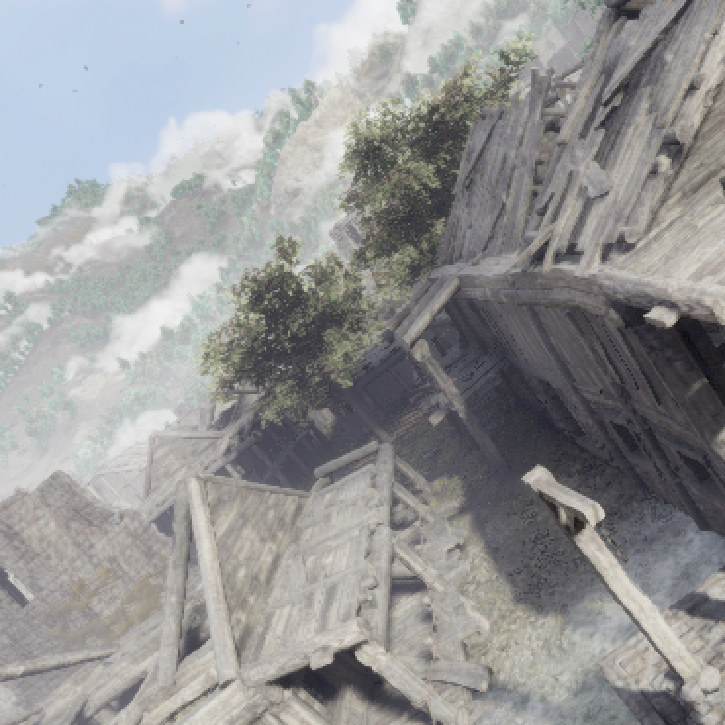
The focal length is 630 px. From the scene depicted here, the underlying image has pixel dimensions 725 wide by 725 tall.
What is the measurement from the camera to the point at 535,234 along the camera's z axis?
1257 cm

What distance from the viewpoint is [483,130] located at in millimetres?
21239

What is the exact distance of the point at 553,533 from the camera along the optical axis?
16.6 meters

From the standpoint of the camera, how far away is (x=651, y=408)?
1087cm

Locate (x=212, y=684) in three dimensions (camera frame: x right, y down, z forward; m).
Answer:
(-3.46, 7.49, 13.92)

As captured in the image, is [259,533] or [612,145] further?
[259,533]

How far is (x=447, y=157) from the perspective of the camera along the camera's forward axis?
2683 cm

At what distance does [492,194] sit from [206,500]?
456 inches

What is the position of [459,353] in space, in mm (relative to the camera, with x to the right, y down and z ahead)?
(3840, -242, 24679)

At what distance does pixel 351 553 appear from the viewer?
14.0 metres

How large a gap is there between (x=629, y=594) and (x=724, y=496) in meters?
4.00

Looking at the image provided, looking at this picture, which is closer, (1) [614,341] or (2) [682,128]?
(2) [682,128]

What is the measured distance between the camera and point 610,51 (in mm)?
12344

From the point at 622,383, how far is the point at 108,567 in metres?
26.3

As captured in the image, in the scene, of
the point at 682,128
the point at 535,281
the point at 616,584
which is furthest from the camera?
the point at 535,281

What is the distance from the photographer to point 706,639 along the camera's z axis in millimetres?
9824

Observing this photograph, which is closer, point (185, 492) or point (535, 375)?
point (185, 492)

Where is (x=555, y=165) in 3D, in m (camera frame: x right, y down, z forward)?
(4.11, -4.10, 13.67)

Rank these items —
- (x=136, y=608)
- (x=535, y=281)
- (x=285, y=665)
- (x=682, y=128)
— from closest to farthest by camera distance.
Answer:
(x=682, y=128), (x=285, y=665), (x=535, y=281), (x=136, y=608)

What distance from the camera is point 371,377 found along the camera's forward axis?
38.2m

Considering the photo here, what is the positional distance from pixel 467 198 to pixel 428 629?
45.3 feet

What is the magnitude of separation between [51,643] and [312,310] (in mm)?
19858

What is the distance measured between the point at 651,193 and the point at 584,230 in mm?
1314
